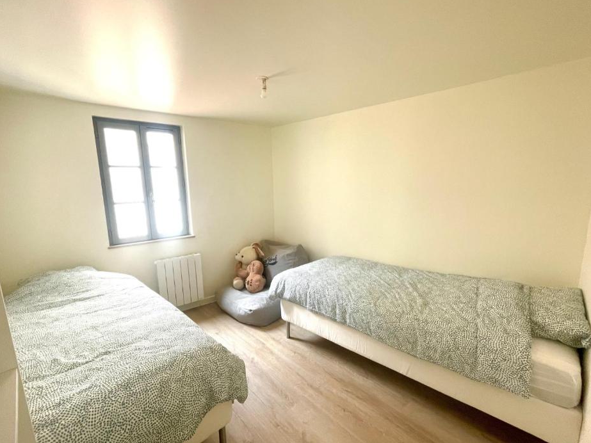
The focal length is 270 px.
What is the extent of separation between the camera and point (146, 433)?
1.10m

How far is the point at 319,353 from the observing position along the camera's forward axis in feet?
8.09

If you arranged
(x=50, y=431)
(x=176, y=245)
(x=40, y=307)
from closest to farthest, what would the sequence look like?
(x=50, y=431) → (x=40, y=307) → (x=176, y=245)

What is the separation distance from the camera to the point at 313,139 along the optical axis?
3432 mm

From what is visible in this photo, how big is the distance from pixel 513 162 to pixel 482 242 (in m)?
0.67

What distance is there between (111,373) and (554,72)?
126 inches

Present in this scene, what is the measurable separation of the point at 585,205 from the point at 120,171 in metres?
4.01

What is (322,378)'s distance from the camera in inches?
84.0

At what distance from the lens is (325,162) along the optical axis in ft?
11.0

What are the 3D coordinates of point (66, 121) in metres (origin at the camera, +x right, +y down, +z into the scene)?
(-2.11, -0.91, 2.48)

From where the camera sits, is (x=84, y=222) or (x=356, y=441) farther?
(x=84, y=222)

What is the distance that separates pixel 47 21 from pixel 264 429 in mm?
2499

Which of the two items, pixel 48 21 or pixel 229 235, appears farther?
pixel 229 235

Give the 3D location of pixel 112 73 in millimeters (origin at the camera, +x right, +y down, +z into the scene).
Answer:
(-1276, -1033, 1888)

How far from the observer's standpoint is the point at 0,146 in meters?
2.21

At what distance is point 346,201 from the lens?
3.19 metres

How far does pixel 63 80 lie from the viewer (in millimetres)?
1987

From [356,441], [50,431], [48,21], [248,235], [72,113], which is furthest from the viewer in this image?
[248,235]

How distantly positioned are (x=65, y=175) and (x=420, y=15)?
305cm

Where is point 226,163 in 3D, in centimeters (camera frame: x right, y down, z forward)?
(-91, -76, 355)

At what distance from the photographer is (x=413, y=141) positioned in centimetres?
257

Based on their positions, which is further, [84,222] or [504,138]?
[84,222]

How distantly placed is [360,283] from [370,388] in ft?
2.63
